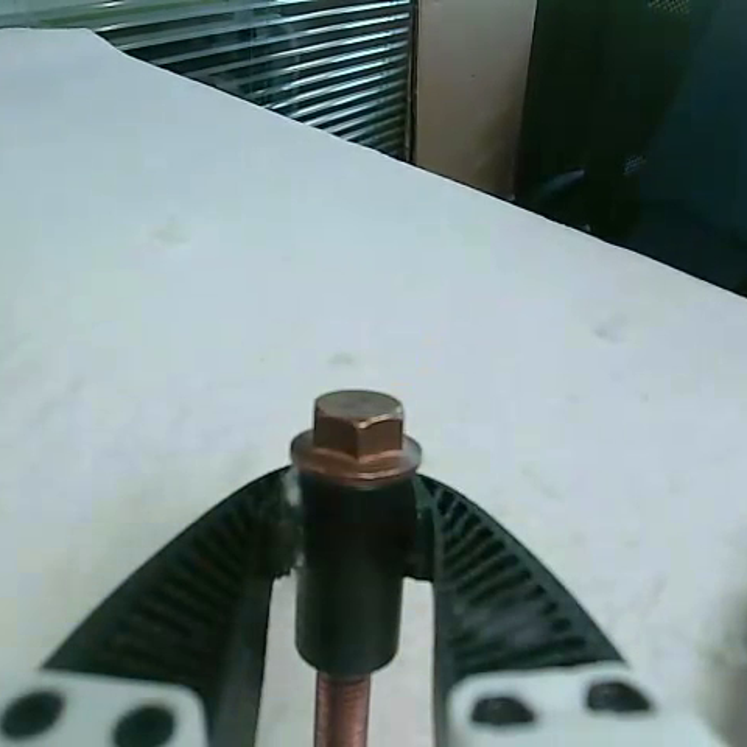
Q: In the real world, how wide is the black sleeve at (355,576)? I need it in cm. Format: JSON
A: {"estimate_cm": 1.8}
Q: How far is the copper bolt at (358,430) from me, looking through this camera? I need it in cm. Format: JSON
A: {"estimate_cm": 11.5}
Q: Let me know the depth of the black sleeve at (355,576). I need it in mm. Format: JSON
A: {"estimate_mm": 120}
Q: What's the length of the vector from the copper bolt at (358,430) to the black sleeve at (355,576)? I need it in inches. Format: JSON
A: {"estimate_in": 1.0}
